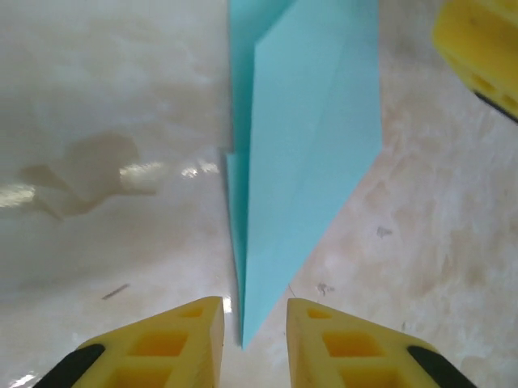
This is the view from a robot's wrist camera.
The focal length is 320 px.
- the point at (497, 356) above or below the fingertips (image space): below
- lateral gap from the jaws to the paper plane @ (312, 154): right by 28 mm
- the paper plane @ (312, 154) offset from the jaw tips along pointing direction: 88 mm
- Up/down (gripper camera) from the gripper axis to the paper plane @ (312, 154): up
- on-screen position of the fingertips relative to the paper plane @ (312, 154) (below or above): below
